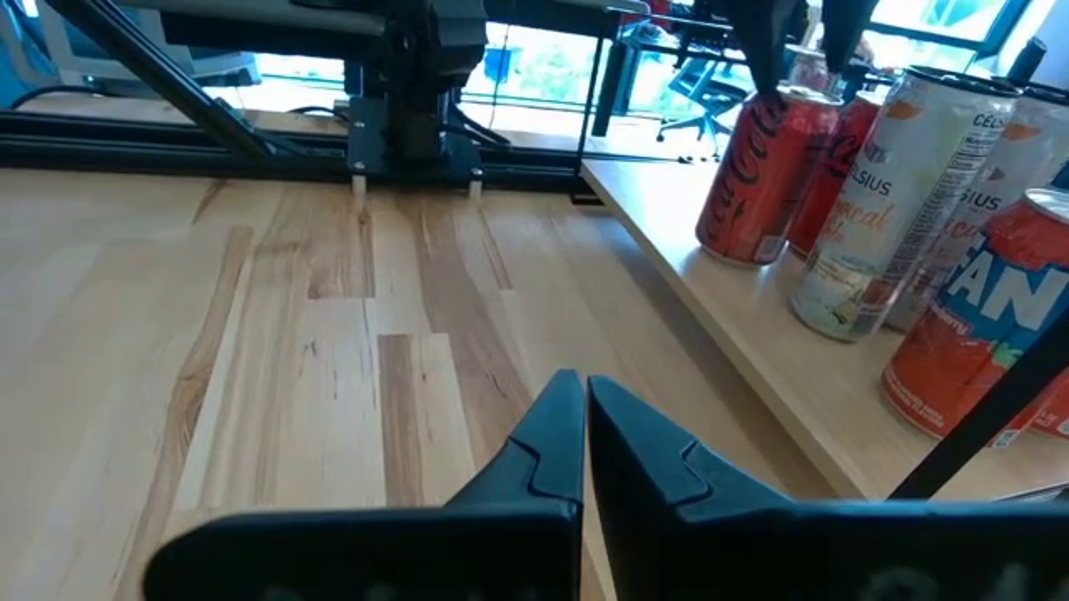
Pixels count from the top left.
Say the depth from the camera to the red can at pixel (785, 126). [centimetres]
35.3 cm
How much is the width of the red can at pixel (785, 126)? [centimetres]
5.8 cm
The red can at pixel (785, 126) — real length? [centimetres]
12.5 cm
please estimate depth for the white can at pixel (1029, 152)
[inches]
11.3 in
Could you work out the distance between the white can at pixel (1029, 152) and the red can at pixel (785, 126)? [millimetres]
127 mm
